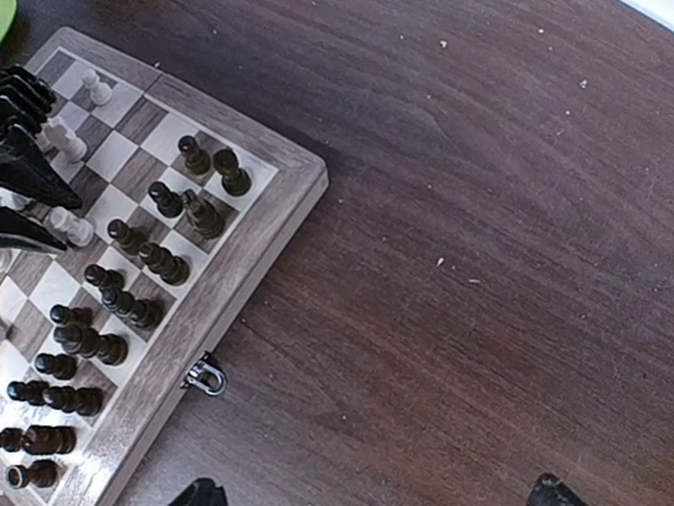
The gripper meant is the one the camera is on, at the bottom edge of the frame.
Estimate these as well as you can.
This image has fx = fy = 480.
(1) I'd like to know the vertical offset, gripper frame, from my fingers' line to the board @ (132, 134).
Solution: up 41mm
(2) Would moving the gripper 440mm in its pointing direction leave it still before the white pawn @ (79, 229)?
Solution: no
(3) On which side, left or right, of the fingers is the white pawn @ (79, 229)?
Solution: left
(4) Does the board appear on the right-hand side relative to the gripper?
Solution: no
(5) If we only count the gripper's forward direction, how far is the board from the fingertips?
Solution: 229mm
